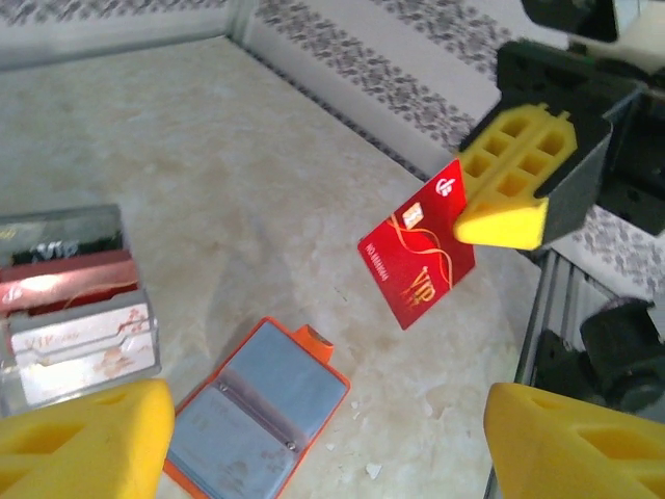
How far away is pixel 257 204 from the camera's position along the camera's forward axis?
50.9cm

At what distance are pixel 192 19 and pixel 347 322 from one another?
619 millimetres

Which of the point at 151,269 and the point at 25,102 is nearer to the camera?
the point at 151,269

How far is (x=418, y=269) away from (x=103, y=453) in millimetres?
146

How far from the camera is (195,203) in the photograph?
0.47m

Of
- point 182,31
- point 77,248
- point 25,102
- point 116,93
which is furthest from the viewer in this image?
point 182,31

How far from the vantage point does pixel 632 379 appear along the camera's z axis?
1.250 feet

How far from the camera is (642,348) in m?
0.38

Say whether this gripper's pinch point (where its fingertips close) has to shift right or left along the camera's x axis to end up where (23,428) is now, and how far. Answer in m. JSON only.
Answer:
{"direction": "left", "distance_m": 0.053}

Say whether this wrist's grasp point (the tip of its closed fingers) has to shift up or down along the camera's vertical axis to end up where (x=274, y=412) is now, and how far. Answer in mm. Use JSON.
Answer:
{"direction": "down", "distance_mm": 97}

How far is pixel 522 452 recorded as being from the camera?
78mm

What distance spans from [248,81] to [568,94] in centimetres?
61.4

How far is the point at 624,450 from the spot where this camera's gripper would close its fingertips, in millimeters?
56

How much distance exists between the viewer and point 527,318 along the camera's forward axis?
0.57 m

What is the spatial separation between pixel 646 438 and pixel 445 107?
0.70 meters

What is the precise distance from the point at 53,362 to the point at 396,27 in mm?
672

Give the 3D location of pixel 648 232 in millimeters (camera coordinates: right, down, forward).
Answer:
(153, -10, 191)

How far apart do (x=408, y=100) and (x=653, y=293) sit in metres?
0.52

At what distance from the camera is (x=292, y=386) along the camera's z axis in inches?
13.71

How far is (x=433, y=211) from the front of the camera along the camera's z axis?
170 mm

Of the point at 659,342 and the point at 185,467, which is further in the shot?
the point at 659,342

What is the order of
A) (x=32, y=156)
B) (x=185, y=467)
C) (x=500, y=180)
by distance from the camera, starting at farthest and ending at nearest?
(x=32, y=156)
(x=185, y=467)
(x=500, y=180)

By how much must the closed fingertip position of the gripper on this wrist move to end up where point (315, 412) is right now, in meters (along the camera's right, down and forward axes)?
(-0.009, 0.100, 0.249)

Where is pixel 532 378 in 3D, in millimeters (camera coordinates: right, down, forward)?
(254, 154, 497)

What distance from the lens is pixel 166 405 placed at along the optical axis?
0.09 m

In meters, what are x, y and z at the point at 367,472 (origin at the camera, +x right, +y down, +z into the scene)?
(0.036, 0.189, 0.349)

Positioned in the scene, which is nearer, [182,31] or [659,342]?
[659,342]
